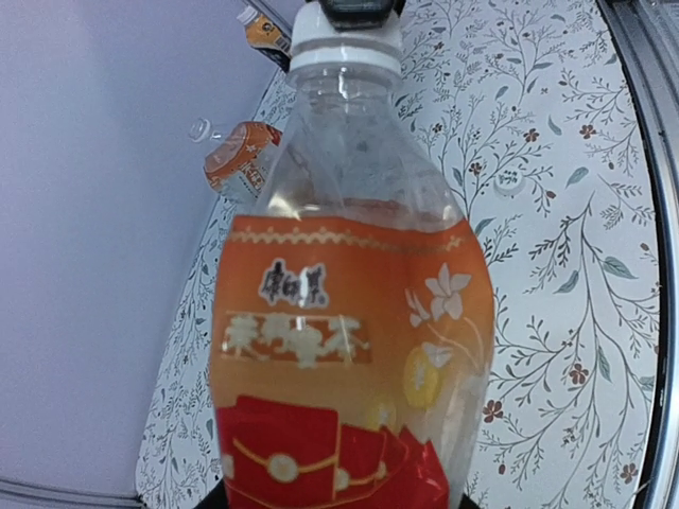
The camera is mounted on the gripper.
**Question:** Depth reading at the spot at pixel (276,332)? Answer in a sentence.
**Answer:** It's 4.9 cm away.

**Question:** Estimate how far from the lens the spot at pixel (119,121) is. Tell me briefly.
**Answer:** 56.3 cm from the camera.

**Question:** I need the depth offset of the spot at pixel (261,103) relative to the spot at pixel (196,299), please. Tell me briefly.
**Answer:** 18.5 cm behind.

**Question:** Given the spot at pixel (559,263) and the spot at pixel (216,98), return the one closer to the camera. Answer in a sentence.
**Answer:** The closer one is the spot at pixel (559,263).

